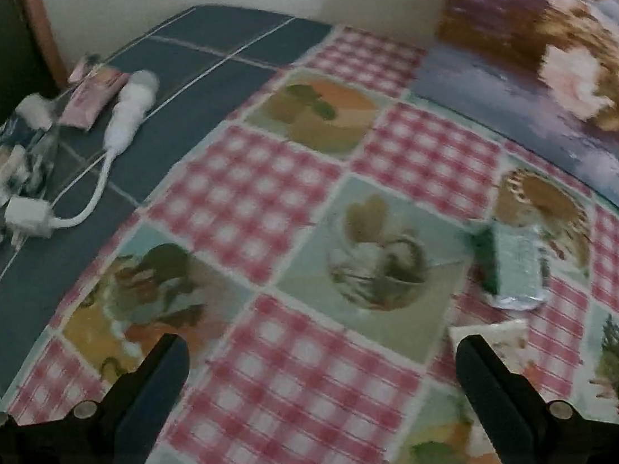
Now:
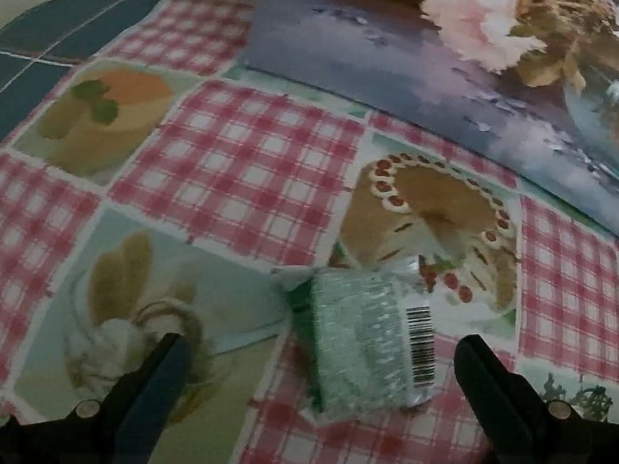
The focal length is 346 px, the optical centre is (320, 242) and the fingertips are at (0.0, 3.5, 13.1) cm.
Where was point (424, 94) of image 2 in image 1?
[537, 131]
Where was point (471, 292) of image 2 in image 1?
[564, 254]
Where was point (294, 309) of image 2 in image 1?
[477, 245]
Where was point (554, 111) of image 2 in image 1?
[617, 148]
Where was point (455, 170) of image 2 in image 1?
[555, 182]
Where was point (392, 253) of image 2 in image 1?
[522, 225]
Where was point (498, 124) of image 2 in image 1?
[581, 154]
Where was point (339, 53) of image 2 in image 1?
[486, 96]
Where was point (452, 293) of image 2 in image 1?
[553, 252]
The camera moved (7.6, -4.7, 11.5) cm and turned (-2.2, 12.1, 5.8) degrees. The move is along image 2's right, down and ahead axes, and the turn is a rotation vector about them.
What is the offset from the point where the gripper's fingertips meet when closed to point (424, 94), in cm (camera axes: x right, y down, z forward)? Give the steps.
Match in image 1: (537, 131)
Lens distortion: too large to triangulate
Estimated depth ≈ 21.7 cm
Right of the camera ≈ 7.3 cm
Down from the camera ≈ -10.3 cm
Offset = (right, down, depth) − fingertips = (7.3, -10.3, 21.7) − (0.0, 3.5, 13.1) = (7.3, -13.8, 8.6) cm
Would closing now pinch that exact spot? no
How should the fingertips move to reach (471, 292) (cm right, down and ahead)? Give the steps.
Match in image 1: (564, 254)
Lens distortion: too large to triangulate
Estimated depth ≈ 17.6 cm
Right of the camera ≈ 8.3 cm
Down from the camera ≈ 2.7 cm
Offset = (right, down, depth) − fingertips = (8.3, 2.7, 17.6) − (0.0, 3.5, 13.1) = (8.3, -0.8, 4.5) cm
Would closing now pinch that exact spot? no
